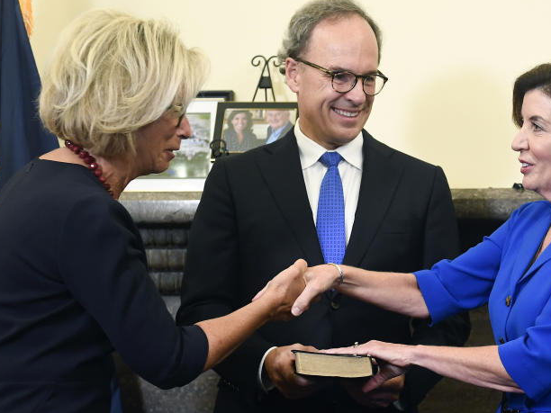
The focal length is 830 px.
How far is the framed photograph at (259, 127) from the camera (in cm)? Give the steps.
Edges: (214, 126), (293, 125)
Physical size ≈ 27.3 cm
Size in pixels = sqrt((293 - 214)^2 + (126 - 125)^2) = 79 px
Depth = focal length * physical size / size in pixels = 830 * 27.3 / 79 = 286.8 cm
